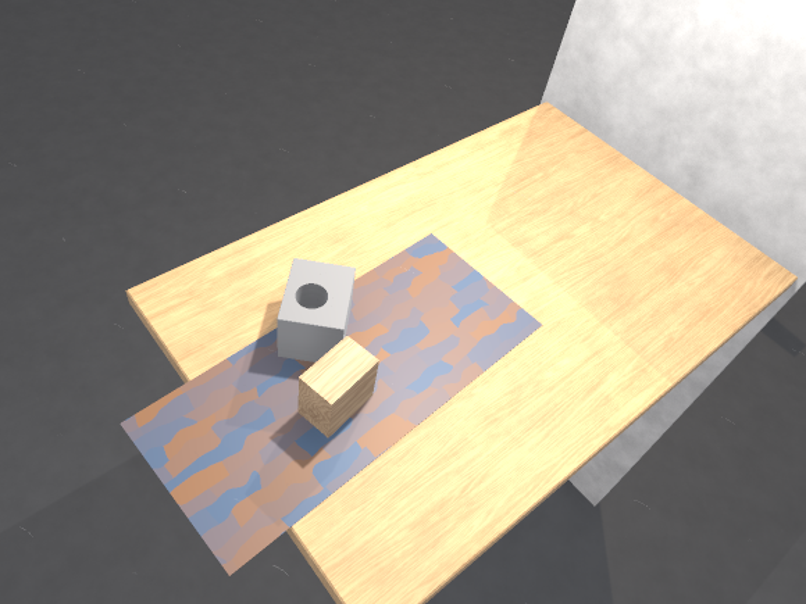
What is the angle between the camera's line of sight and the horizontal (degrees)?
51
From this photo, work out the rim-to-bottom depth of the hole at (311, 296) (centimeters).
4
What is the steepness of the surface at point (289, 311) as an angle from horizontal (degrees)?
0
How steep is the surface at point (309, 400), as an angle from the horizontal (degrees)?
90
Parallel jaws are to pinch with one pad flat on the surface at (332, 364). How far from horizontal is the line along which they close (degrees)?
90
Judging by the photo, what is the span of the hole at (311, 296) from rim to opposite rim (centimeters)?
4
